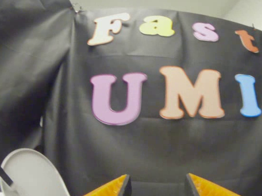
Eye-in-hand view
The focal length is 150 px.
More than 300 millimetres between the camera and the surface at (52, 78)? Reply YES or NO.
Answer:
YES
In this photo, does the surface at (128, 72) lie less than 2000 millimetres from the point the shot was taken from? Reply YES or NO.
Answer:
YES
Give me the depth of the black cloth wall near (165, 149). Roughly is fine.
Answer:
585 millimetres
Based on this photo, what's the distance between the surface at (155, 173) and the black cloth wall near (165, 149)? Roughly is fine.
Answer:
123 millimetres
